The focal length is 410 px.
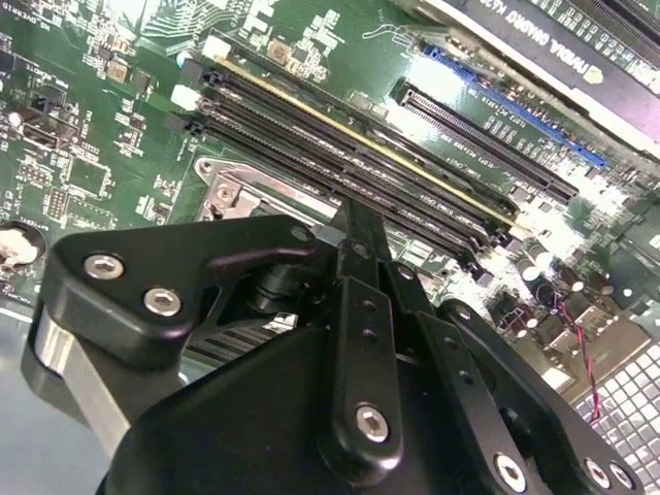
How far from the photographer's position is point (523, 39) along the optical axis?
94mm

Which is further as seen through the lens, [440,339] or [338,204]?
[338,204]

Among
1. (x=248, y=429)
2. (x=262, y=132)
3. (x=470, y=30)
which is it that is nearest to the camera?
(x=248, y=429)

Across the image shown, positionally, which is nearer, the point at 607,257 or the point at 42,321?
the point at 42,321

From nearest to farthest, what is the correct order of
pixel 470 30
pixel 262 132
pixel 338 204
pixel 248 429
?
pixel 248 429 → pixel 470 30 → pixel 262 132 → pixel 338 204

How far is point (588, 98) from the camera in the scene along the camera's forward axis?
0.328 ft

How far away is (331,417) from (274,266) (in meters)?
0.050

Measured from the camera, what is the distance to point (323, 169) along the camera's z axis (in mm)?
182

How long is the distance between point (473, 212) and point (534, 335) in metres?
0.088

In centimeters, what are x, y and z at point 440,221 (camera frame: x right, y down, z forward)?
(5.3, -1.1, 19.3)

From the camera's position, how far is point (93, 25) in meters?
0.154

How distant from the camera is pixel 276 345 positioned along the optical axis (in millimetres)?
81

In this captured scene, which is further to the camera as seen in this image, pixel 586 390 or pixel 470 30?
pixel 586 390

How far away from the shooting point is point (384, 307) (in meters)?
0.096

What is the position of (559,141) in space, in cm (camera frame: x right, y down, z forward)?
(10.1, -4.5, 17.7)

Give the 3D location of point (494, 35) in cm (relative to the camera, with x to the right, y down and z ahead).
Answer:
(3.8, -4.8, 9.3)

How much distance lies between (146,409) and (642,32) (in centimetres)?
20.6

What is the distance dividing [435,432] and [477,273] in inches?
4.94

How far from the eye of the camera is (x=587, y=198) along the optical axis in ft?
0.626

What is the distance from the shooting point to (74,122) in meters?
0.172

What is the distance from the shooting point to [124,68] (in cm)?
15.9
